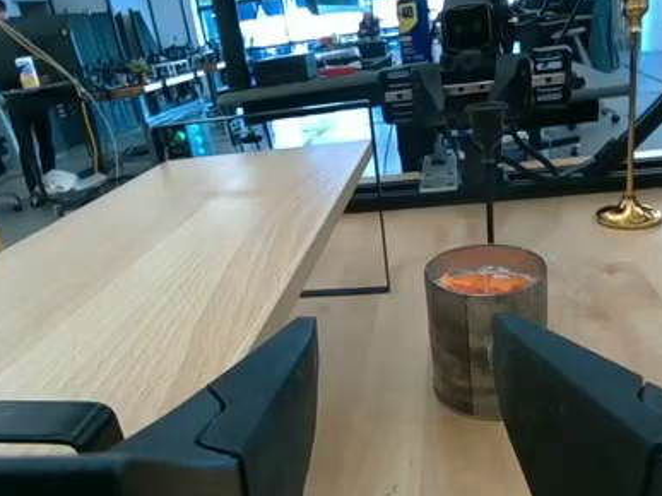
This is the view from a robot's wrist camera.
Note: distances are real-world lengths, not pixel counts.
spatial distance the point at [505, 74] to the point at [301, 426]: 18.1 inches.
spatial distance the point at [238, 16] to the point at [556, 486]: 41.8 inches.
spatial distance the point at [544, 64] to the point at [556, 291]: 8.3 inches.
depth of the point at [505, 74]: 18.9 inches.
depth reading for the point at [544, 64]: 19.8 inches.
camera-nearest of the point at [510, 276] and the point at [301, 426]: The point at [301, 426].
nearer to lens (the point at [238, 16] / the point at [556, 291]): The point at [556, 291].
